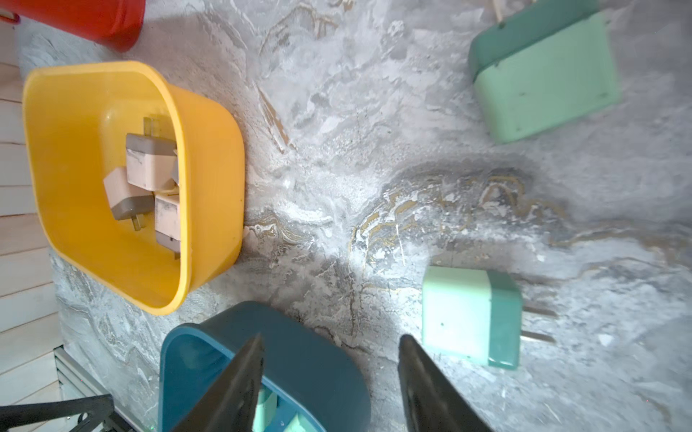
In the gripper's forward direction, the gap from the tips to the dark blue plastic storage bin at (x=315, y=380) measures 0.029 m.
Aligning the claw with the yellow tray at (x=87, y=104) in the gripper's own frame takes 0.254 m to the left and 0.071 m up.
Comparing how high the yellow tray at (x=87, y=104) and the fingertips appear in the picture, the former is higher.
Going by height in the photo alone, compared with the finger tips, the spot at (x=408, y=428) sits lower.
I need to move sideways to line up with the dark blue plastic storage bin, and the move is 0.012 m to the left.
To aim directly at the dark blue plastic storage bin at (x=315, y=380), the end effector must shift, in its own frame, down.
